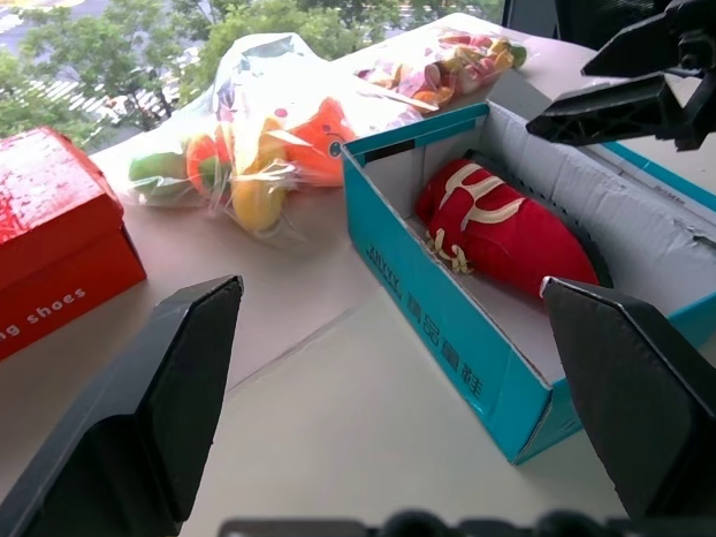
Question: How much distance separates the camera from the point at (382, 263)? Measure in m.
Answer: 0.33 meters

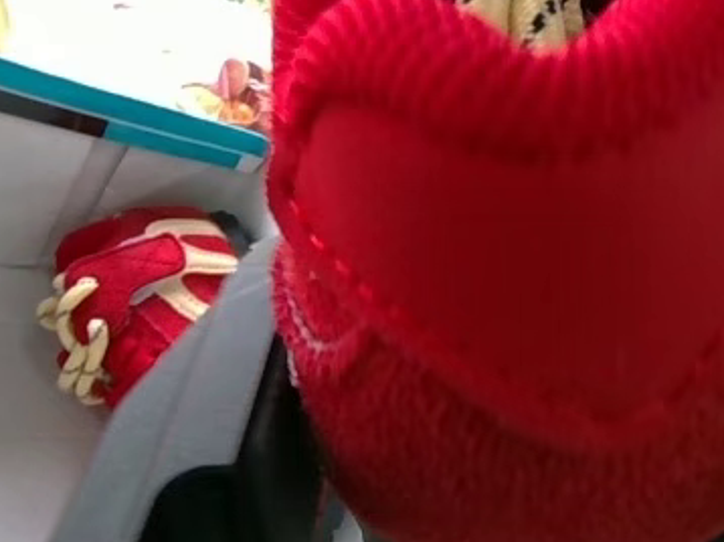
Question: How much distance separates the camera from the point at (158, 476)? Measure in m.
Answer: 0.07 meters

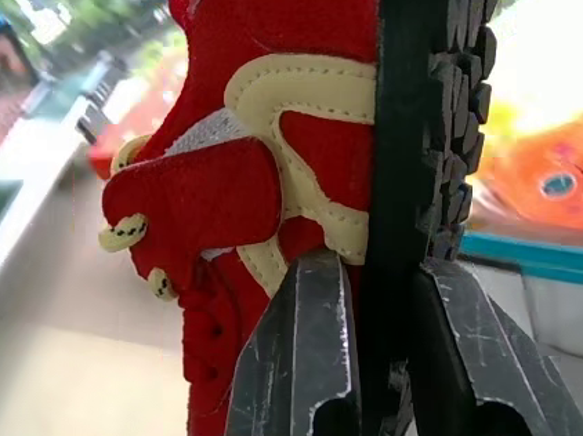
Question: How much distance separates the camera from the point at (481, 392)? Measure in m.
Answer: 0.06 meters

